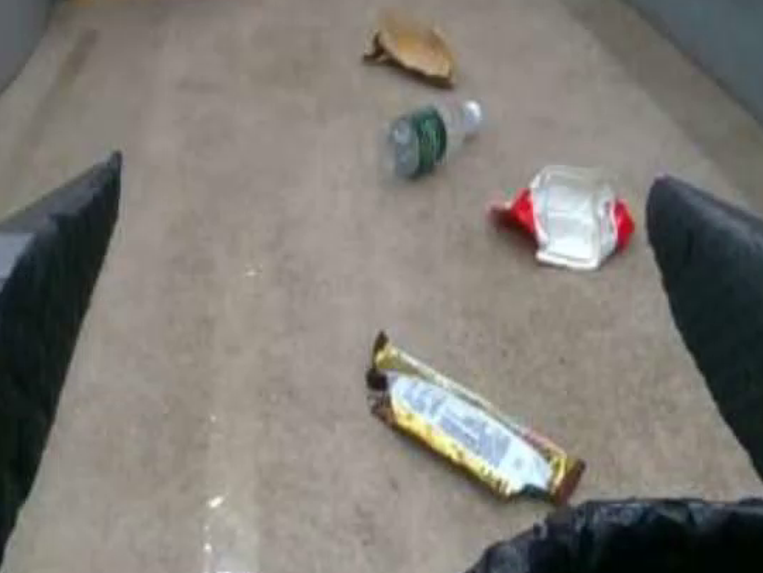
1. Of the bottle at pixel [430, 133] and the crushed red-and-white carton at pixel [577, 222], which one is farther from the camera?
Looks like the bottle.
2. I'm curious how wide the gold snack wrapper at pixel [511, 457] is. Use cm. Roughly is fine.
About 6 centimetres, judging by the image.
3. Guess how far the gold snack wrapper at pixel [511, 457] is from the lens. Use cm. Roughly is fine.
Maybe 57 centimetres.
